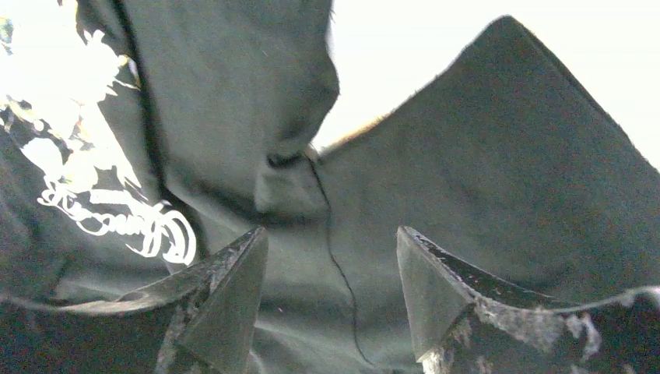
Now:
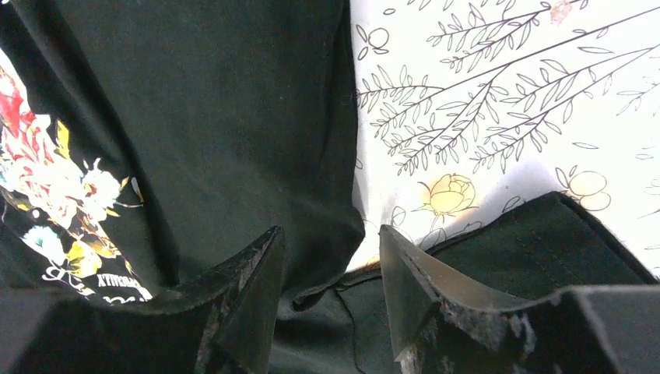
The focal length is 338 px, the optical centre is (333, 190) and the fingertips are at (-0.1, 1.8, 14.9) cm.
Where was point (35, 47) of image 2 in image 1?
out of view
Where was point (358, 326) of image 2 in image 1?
[333, 208]
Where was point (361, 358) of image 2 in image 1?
[334, 241]
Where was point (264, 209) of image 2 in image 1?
[250, 83]
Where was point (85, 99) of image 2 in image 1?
out of view
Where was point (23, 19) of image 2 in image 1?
out of view
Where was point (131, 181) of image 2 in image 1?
[129, 62]
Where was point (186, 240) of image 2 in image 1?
[177, 136]
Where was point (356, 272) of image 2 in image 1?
[333, 146]
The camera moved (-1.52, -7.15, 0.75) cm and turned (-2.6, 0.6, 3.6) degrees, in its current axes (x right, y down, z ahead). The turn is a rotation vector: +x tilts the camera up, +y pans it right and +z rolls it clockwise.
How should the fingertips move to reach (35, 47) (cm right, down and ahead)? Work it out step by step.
Same point in image 1: out of view, so can't triangulate
Depth ≈ 16.1 cm
Right of the camera ≈ -14.4 cm
Down from the camera ≈ -6.9 cm
Offset = (right, down, depth) − fingertips = (-14.4, -6.9, 16.1) − (-0.1, 1.8, 14.9) = (-14.3, -8.7, 1.2) cm
Between the fingers? no
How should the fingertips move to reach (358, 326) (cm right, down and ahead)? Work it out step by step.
Same point in image 1: (333, 208)
Lens distortion: small
Corrected for the turn = (333, 208) rotated by (2.6, -0.6, -3.6) degrees = (330, 193)
Parallax in y = 193 − 326 = -133 px
Pixels from centre = 193 − 190 = 3 px
Depth = (focal length × move down − pixels from centre × move ahead) ÷ parallax = (338 × (-7.15) − 3 × 0.75) ÷ (-133) = (-2416.7 − 2.25) ÷ (-133) = -2418.95 ÷ (-133) = 18.2 cm
Right of the camera = (x − centre x) × depth ÷ focal length = (358 − 333) × 18.2 ÷ 338 = 1.3 cm
Down from the camera = (y − centre y) × depth ÷ focal length = (326 − 190) × 18.2 ÷ 338 = 7.3 cm
Offset = (right, down, depth) − fingertips = (1.3, 7.3, 18.2) − (-0.1, 1.8, 14.9) = (1.4, 5.5, 3.3) cm
Between the fingers? no
